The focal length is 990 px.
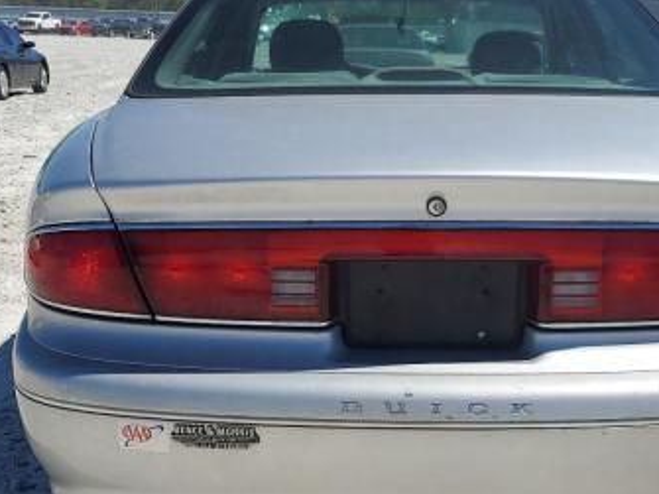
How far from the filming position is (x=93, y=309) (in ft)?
6.78

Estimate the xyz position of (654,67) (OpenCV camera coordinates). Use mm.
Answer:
(927, -512, 2808)

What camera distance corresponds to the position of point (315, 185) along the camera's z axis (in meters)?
1.91

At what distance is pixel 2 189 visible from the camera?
27.7 ft

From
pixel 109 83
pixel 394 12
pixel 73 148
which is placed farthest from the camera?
pixel 109 83

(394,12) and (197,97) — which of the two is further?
(394,12)

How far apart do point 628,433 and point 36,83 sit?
18618 mm

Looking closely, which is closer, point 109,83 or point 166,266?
point 166,266

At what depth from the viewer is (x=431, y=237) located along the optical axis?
1.91 m

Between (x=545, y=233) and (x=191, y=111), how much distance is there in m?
0.94

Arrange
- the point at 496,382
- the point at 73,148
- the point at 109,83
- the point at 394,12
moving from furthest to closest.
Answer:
the point at 109,83 → the point at 394,12 → the point at 73,148 → the point at 496,382

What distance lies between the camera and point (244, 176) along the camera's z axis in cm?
194

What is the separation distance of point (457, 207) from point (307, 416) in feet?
1.60

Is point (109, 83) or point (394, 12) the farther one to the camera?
point (109, 83)

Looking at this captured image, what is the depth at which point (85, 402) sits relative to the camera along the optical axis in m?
1.99

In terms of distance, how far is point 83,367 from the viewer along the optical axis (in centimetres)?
202

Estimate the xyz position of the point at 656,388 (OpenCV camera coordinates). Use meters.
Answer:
(0.63, 0.27, 1.85)

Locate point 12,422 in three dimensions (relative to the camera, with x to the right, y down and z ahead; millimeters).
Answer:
(-1124, 626, 3607)

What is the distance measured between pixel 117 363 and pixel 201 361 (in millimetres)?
177

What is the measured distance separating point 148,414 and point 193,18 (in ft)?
5.19

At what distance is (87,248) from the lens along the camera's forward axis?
6.72ft

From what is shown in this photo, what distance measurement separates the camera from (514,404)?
1840mm

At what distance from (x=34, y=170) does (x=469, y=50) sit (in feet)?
23.5
